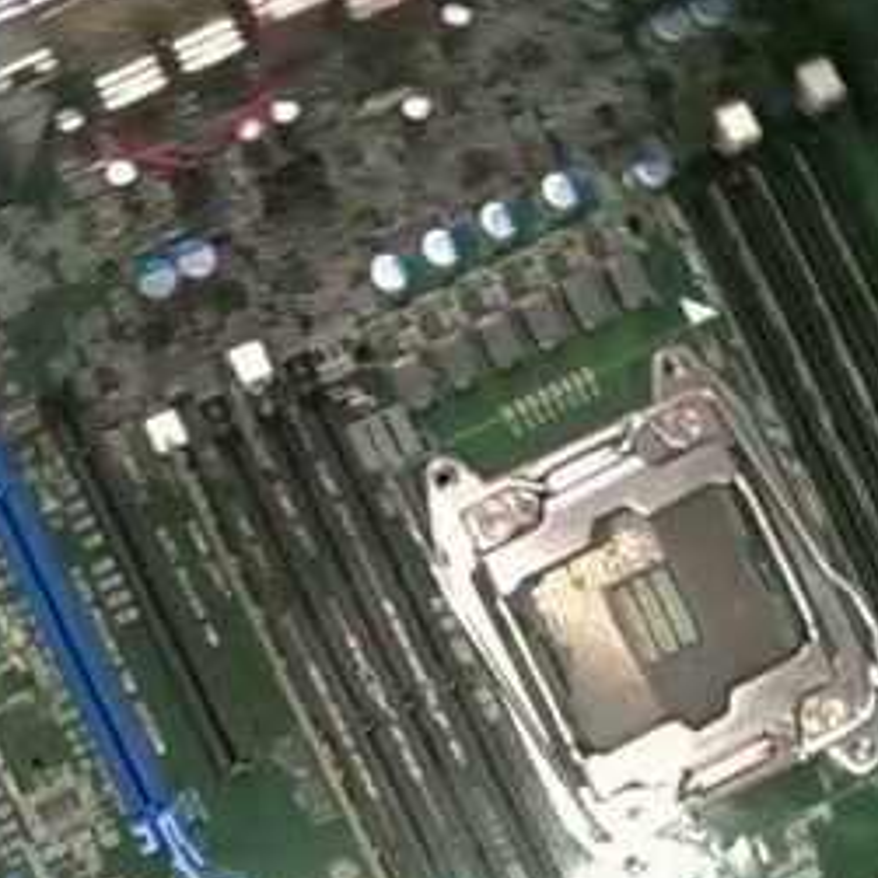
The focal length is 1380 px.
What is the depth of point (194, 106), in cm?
30.5
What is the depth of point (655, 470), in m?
0.299
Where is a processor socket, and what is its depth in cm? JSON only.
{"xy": [680, 645], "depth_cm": 30.5}
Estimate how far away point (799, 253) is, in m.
0.309
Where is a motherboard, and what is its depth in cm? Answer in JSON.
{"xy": [449, 505], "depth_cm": 30.4}
